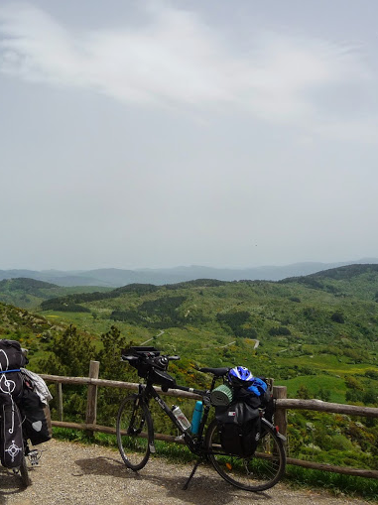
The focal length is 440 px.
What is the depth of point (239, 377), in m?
5.625
